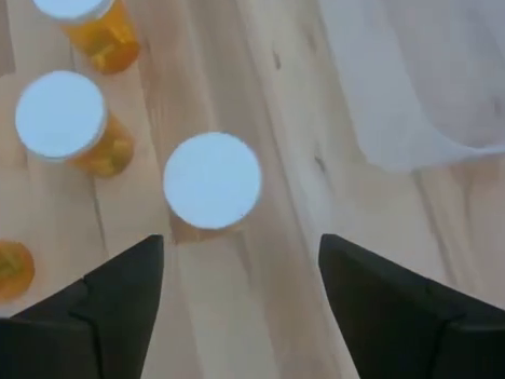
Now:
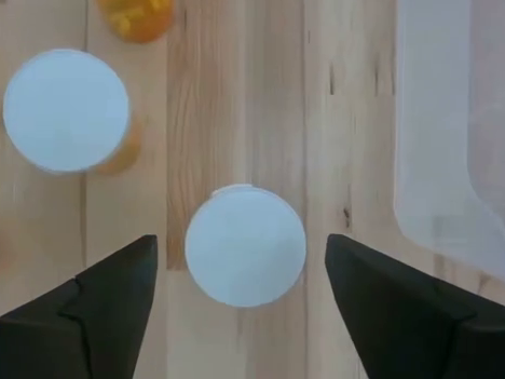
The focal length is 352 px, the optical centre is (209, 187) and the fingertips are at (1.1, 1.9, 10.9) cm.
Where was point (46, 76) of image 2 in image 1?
[44, 93]
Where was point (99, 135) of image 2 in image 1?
[83, 124]
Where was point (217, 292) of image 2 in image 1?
[198, 216]
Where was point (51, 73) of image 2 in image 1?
[47, 90]
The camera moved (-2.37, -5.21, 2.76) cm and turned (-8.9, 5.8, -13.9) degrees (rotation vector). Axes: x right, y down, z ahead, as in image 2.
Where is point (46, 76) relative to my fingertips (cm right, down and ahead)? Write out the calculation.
In image 1: (44, 93)
Lens distortion: small
Without the rotation = (44, 93) rotated by (8.9, -5.8, 13.9) degrees = (24, -22)
Shift in y = -22 - 76 = -98 px
Pixels from centre = -22 - 187 = -209 px
Depth = (focal length * move down - pixels from centre * move ahead) / shift = (352 * (-5.21) - (-209) * 2.76) / (-98) = (-1833.92 - (-576.84)) / (-98) = -1257.08 / (-98) = 12.8 cm
Right of the camera = (x - centre x) * depth / focal length = (46 - 209) * 12.8 / 352 = -5.9 cm
Down from the camera = (y - centre y) * depth / focal length = (76 - 187) * 12.8 / 352 = -4.0 cm
Offset = (right, down, depth) - fingertips = (-5.9, -4.0, 12.8) - (1.1, 1.9, 10.9) = (-7.0, -5.9, 1.9) cm
Is that point where the fingertips would close? no
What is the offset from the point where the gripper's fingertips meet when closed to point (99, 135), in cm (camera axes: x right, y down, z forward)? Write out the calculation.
In image 1: (83, 124)
Lens distortion: small
Without the rotation = (83, 124) rotated by (8.9, -5.8, 13.9) degrees = (62, 26)
Shift in y = 26 - 135 = -109 px
Pixels from centre = 26 - 187 = -161 px
Depth = (focal length * move down - pixels from centre * move ahead) / shift = (352 * (-5.21) - (-161) * 2.76) / (-109) = (-1833.92 - (-444.36)) / (-109) = -1389.56 / (-109) = 12.7 cm
Right of the camera = (x - centre x) * depth / focal length = (99 - 209) * 12.7 / 352 = -4.0 cm
Down from the camera = (y - centre y) * depth / focal length = (135 - 187) * 12.7 / 352 = -1.9 cm
Offset = (right, down, depth) - fingertips = (-4.0, -1.9, 12.7) - (1.1, 1.9, 10.9) = (-5.1, -3.8, 1.8) cm
Is that point where the fingertips would close? no
